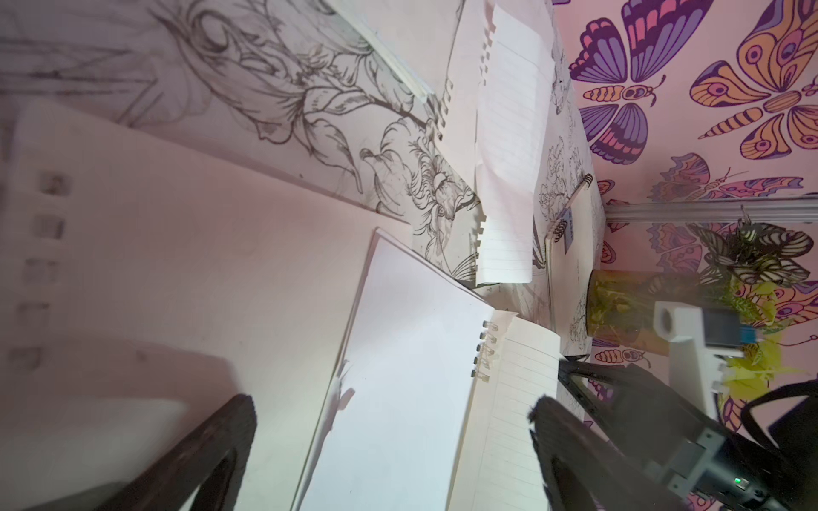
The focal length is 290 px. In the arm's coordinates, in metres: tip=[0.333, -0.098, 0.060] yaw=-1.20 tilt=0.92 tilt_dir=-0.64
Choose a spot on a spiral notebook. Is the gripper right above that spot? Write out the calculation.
Spiral notebook: at (447, 368)
Spot straight below the gripper: (315, 369)
Error right in the image ≈ 0.109 m
Error up in the image ≈ -0.034 m
Image right, in the arm's axes = (cos(yaw), sin(yaw)) = (cos(-1.20), sin(-1.20)) = (0.362, -0.932)
Image up, in the arm's axes = (-sin(yaw), cos(yaw)) = (0.932, 0.362)
Move = error right × image right + error up × image up = 0.109 × (0.362, -0.932) + (-0.034) × (0.932, 0.362) = (0.008, -0.114) m
Goal = tip + move = (0.333, -0.098) + (0.008, -0.114) = (0.341, -0.212) m
Length of the move = √(0.008² + (-0.114)²) = 0.114 m
Lined up (within 0.02 m)? 0.114 ≥ 0.02, so no
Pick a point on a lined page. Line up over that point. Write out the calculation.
Lined page: at (498, 481)
Spot straight below the gripper: (315, 369)
Error right in the image ≈ 0.147 m
Error up in the image ≈ -0.124 m
Image right, in the arm's axes = (cos(yaw), sin(yaw)) = (cos(-1.20), sin(-1.20)) = (0.362, -0.932)
Image up, in the arm's axes = (-sin(yaw), cos(yaw)) = (0.932, 0.362)
Move = error right × image right + error up × image up = 0.147 × (0.362, -0.932) + (-0.124) × (0.932, 0.362) = (-0.062, -0.182) m
Goal = tip + move = (0.333, -0.098) + (-0.062, -0.182) = (0.271, -0.280) m
Length of the move = √((-0.062)² + (-0.182)²) = 0.192 m
Already lined up (within 0.02 m)? 0.192 ≥ 0.02, so no
